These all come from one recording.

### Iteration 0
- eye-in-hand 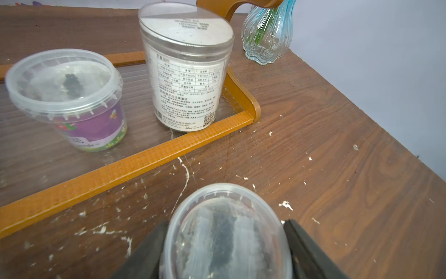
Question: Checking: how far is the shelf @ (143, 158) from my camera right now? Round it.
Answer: 6 in

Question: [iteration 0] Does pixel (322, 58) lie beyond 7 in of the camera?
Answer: Yes


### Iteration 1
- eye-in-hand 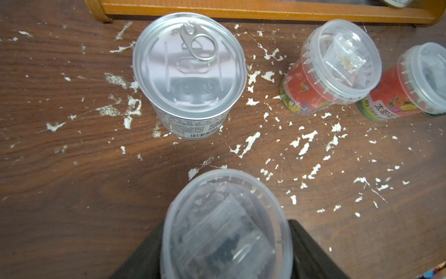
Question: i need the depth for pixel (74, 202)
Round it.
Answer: 5 in


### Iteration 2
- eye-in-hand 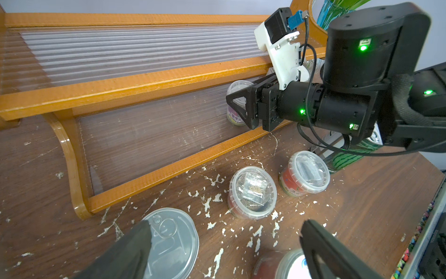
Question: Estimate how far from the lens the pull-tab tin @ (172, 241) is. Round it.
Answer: 7 in

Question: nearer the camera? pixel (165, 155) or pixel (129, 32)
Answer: Pixel (129, 32)

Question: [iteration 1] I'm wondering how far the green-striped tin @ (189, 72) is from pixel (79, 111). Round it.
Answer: 4 in


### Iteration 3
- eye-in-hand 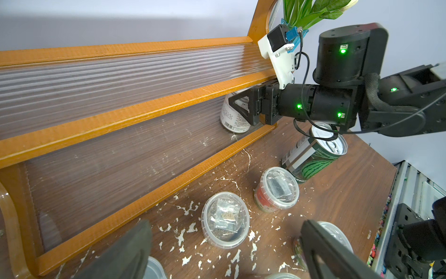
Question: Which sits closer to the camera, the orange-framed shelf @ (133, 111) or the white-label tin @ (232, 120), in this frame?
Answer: The orange-framed shelf

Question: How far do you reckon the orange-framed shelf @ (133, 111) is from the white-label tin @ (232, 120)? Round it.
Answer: 9 in

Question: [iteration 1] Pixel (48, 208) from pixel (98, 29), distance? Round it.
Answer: 6 in

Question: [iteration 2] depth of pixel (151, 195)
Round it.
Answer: 10 in

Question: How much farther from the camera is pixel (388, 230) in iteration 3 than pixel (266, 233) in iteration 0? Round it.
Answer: 11 in

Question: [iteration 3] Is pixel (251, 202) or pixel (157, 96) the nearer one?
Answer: Pixel (157, 96)

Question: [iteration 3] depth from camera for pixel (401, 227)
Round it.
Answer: 14 in

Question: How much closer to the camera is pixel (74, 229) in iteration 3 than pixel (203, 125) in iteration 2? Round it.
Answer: 5 in

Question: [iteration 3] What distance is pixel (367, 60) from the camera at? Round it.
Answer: 7 in

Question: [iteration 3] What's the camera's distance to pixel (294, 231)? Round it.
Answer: 12 in

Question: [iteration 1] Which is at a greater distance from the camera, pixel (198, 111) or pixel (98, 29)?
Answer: Pixel (98, 29)

